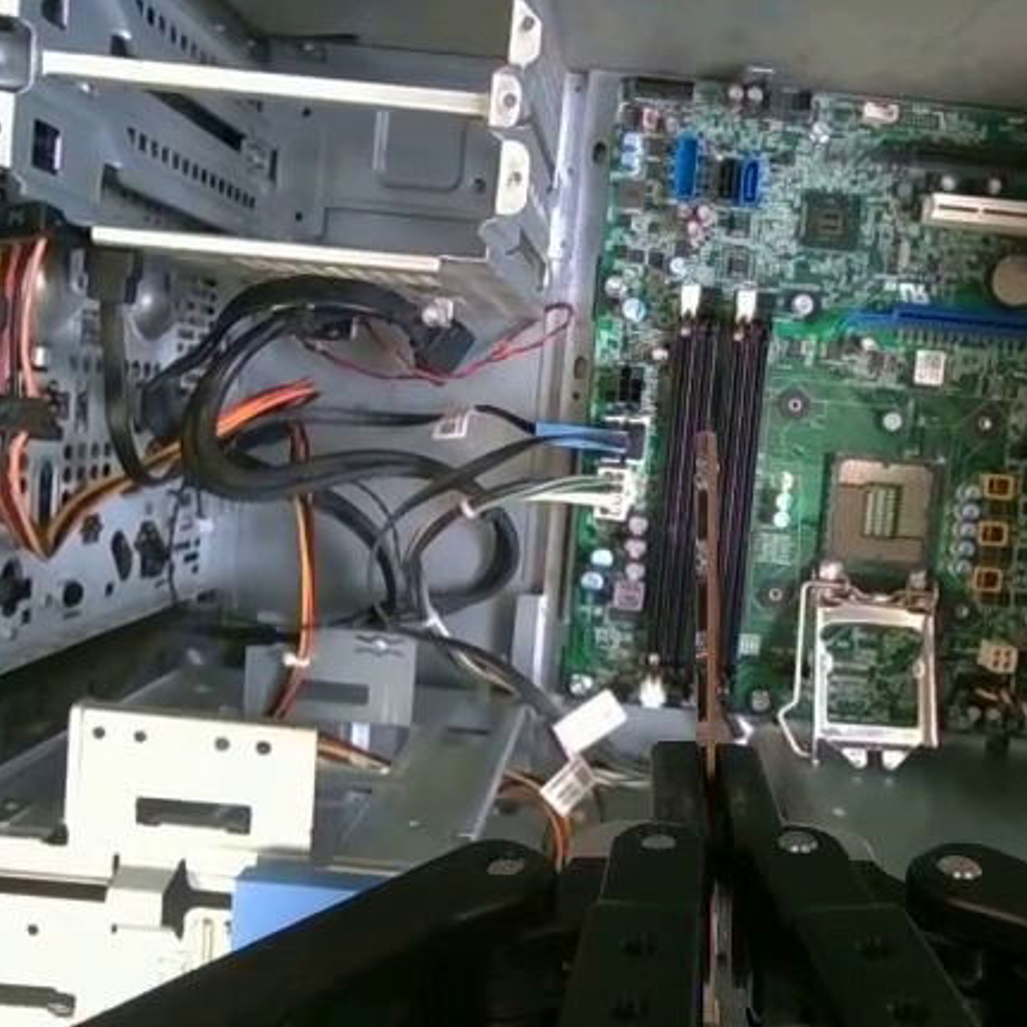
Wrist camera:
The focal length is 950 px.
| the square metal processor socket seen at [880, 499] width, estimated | 4 cm. |
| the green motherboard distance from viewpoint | 37 cm. |
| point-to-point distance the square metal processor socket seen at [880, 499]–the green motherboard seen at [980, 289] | 9 cm. |
